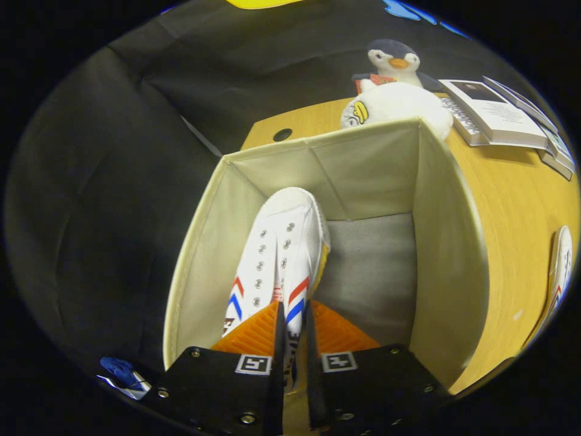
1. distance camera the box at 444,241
Estimated at 11.0 cm.
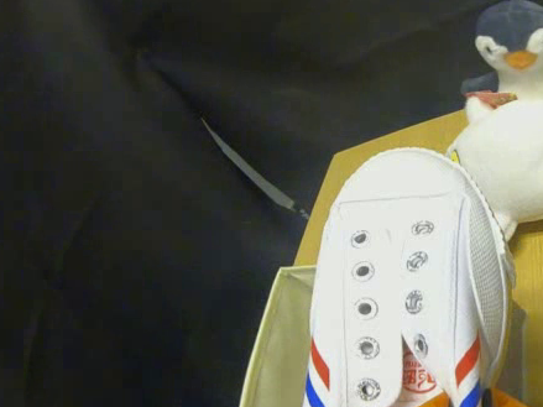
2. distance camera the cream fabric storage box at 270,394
Estimated at 32.0 cm.
